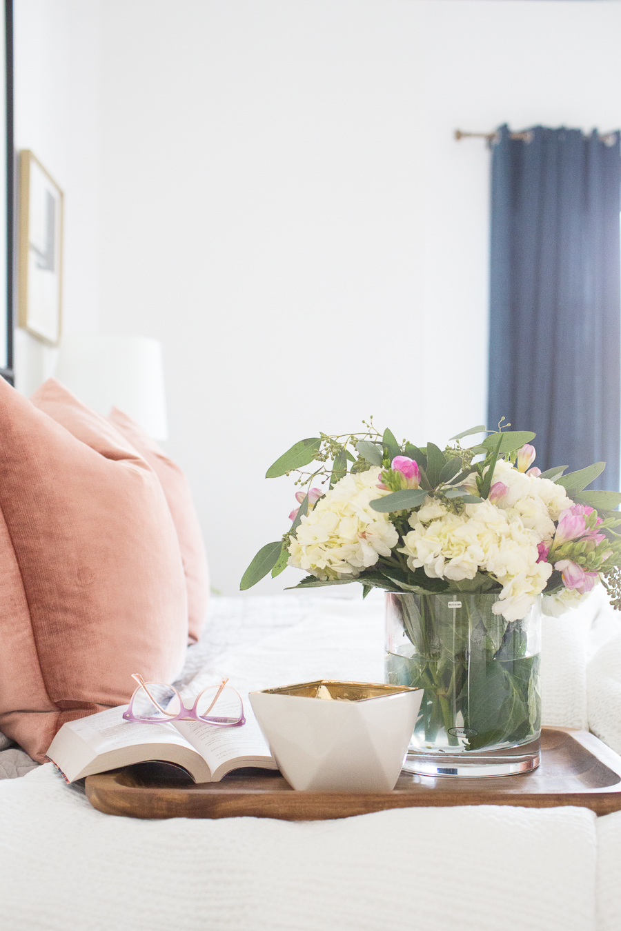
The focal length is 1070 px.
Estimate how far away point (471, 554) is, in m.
1.11
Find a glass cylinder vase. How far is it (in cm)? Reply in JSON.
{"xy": [468, 681], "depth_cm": 115.3}
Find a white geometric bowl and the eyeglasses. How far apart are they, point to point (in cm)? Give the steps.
White geometric bowl: pixel (339, 732), depth ~ 107.1 cm
Eyeglasses: pixel (175, 709), depth ~ 130.0 cm
Gap in the image plane ~ 19.6 cm
Depth gap = 130.0 - 107.1 = 22.9 cm
Total distance = sqrt(gap in the image plane**2 + depth gap**2) = sqrt(19.6**2 + 22.9**2) = 30.1 cm
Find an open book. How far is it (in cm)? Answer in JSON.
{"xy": [157, 744], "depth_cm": 114.1}
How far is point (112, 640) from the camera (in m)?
1.41
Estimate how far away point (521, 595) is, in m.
1.11
